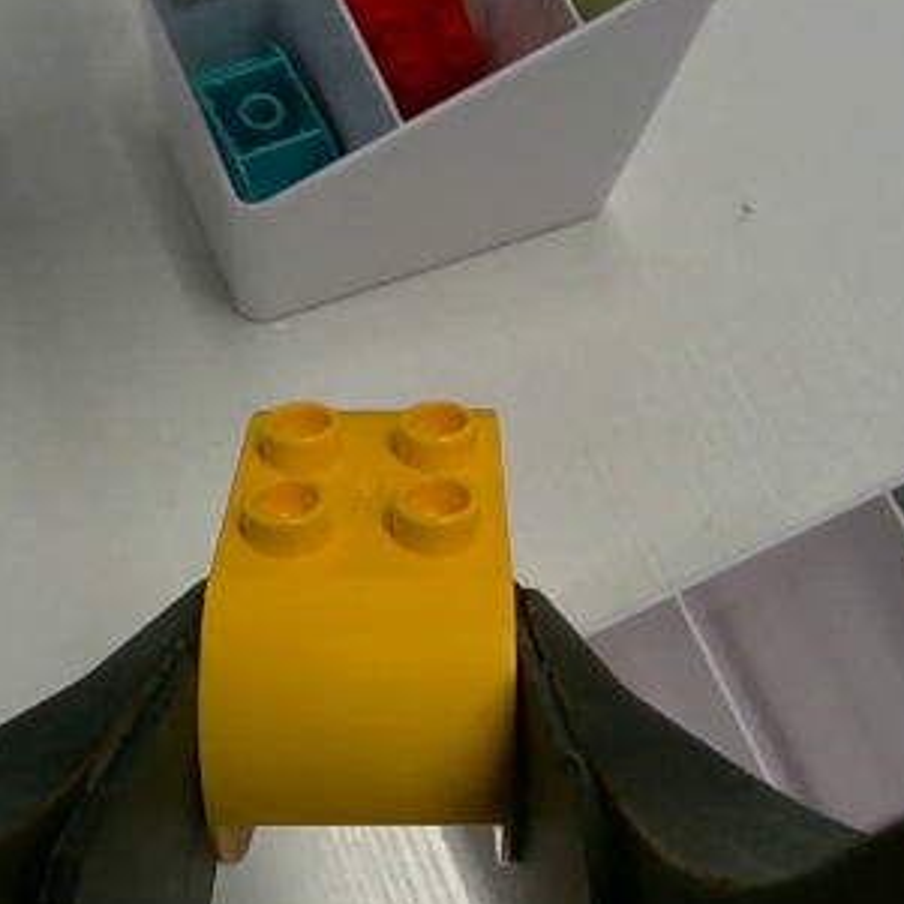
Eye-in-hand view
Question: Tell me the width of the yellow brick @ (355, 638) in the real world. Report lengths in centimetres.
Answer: Around 3.1 centimetres, I'd say.

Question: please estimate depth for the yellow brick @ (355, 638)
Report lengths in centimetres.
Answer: 11.9 centimetres, roughly.

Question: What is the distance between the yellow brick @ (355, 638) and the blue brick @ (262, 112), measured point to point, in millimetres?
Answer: About 296 millimetres apart.

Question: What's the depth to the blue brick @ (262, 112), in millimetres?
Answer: It's roughly 379 millimetres from the lens.

